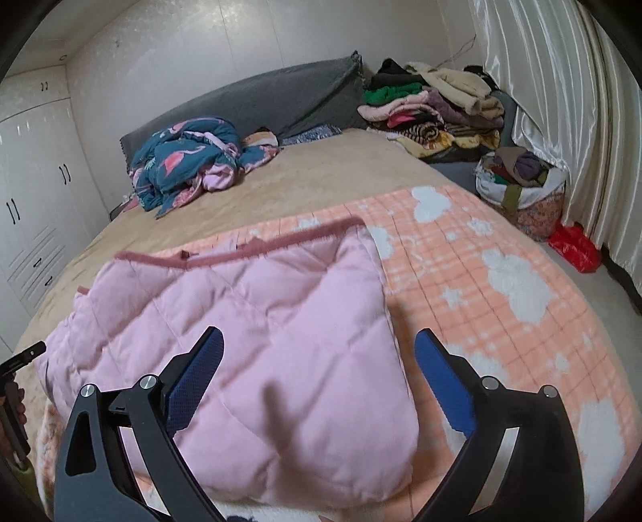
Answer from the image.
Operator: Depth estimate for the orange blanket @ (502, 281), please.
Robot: Its depth is about 28.3 cm.
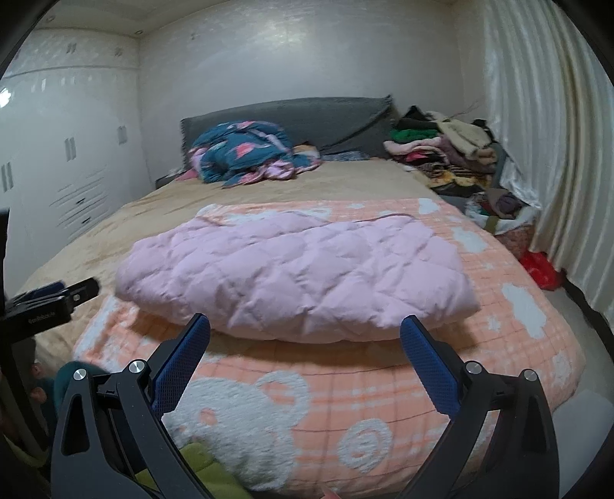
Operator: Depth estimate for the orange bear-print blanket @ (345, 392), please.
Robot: Its depth is about 23.8 cm.
